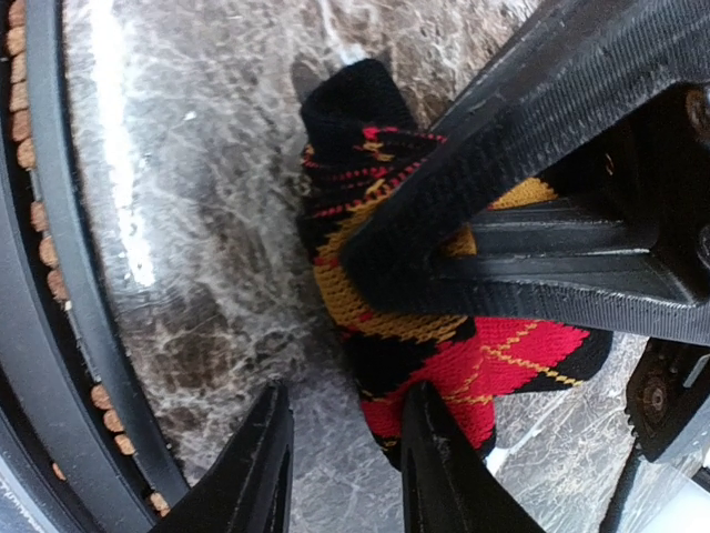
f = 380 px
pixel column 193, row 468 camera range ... 96 millimeters.
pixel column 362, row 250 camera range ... 63 millimeters.
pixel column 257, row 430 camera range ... 59 millimeters.
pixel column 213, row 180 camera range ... 79 millimeters.
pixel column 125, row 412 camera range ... 85 millimeters.
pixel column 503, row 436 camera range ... 134 millimeters.
